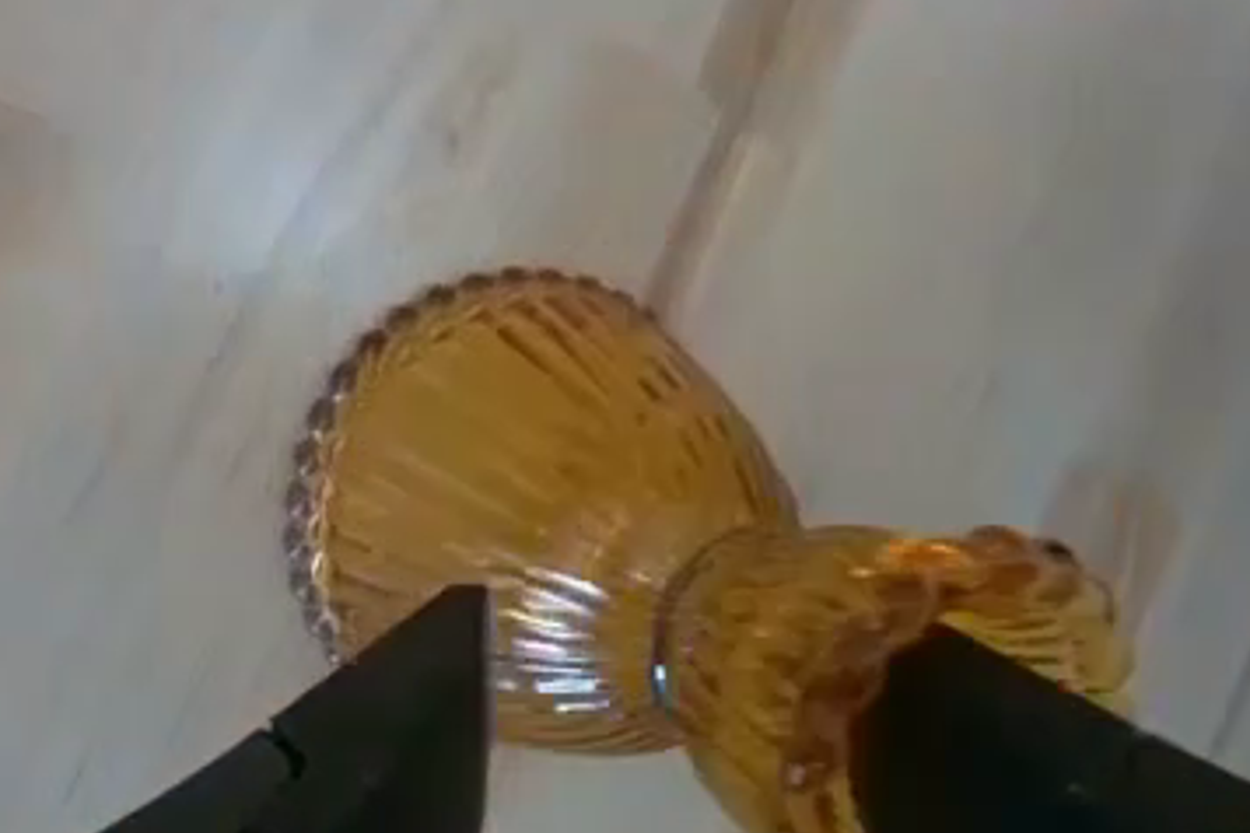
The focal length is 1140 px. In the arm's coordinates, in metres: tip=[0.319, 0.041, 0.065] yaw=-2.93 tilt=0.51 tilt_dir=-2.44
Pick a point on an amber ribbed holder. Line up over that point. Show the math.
Amber ribbed holder: pixel (533, 460)
Where the gripper would land: (668, 634)
Gap right in the picture ≈ 0.000 m
Gap up in the picture ≈ 0.012 m
Picture right, in the arm's axes = (cos(yaw), sin(yaw)) = (cos(-2.93), sin(-2.93)) = (-0.978, -0.210)
Picture up, in the arm's axes = (-sin(yaw), cos(yaw)) = (0.210, -0.978)
Move = gap right × picture right + gap up × picture up = 0.000 × (-0.978, -0.210) + 0.012 × (0.210, -0.978) = (0.003, -0.012) m
New position = tip + move = (0.319, 0.041) + (0.003, -0.012) = (0.322, 0.029) m
Length of the move = √(0.003² + (-0.012)²) = 0.012 m
Lined up before the move (within 0.02 m)? 0.012 < 0.02, so yes
